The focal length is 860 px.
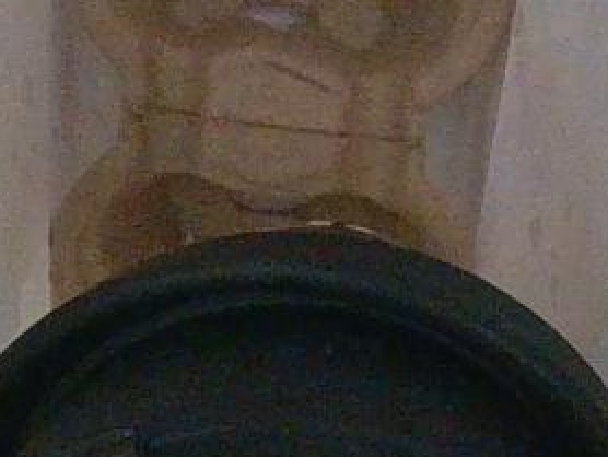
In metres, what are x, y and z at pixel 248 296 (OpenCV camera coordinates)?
(-0.005, 0.007, 0.084)

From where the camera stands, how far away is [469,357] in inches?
3.34

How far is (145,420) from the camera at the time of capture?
2.86 inches

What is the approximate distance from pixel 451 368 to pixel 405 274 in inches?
0.41

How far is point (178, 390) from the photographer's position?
7.6 centimetres

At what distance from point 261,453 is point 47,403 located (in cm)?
2.8

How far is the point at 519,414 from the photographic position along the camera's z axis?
3.38 inches

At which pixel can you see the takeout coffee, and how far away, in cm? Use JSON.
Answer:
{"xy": [274, 409], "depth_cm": 7.2}

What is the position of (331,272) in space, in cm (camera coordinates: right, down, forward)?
(0.3, 0.4, 8.3)

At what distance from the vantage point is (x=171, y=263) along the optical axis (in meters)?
0.09

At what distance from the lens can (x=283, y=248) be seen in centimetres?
8.7

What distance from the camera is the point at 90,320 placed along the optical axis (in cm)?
8.4

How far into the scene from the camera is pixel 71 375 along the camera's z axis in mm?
87

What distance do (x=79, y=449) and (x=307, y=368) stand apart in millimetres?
21
